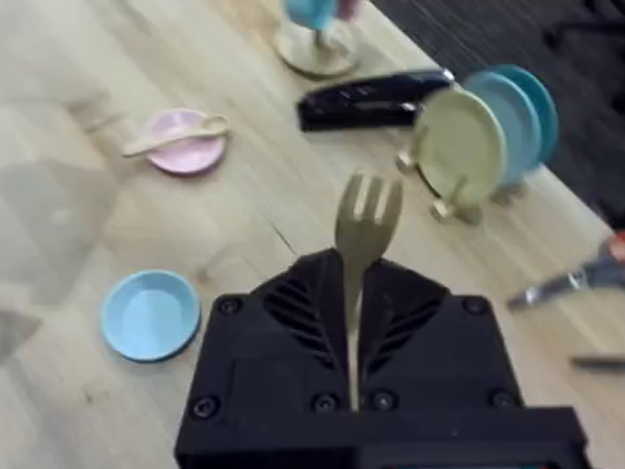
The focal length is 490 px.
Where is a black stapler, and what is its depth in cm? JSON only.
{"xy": [374, 101], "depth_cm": 53.4}
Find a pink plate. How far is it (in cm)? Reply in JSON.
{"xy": [190, 157], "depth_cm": 49.6}
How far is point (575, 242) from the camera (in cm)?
54.6
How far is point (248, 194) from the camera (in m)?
0.497
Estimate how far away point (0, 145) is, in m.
0.470
